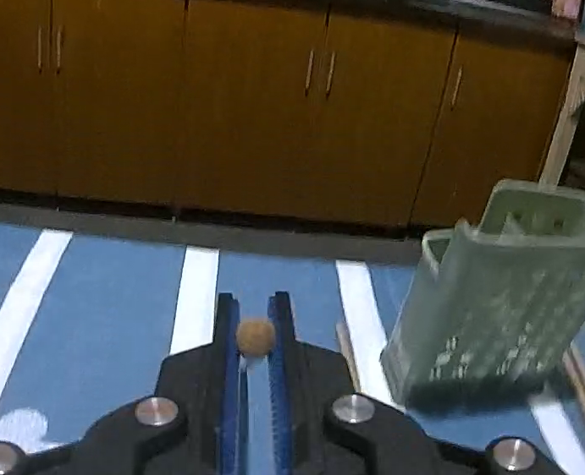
Out of the surface at column 573, row 428 and the surface at column 67, row 221, closest to the camera is the surface at column 573, row 428.
Of the surface at column 359, row 186 and the surface at column 467, row 437, the one nearer the lens is the surface at column 467, row 437.
Going straight from the surface at column 503, row 65 to the surface at column 359, row 186 covers 0.59 m.
Checking the surface at column 503, row 65 against the surface at column 378, row 254, the one with less depth is the surface at column 503, row 65.
The camera sees the surface at column 170, row 125 at a depth of 1.45 m.
The surface at column 573, row 428 lies at a distance from the surface at column 67, row 221 of about 1.53 m.
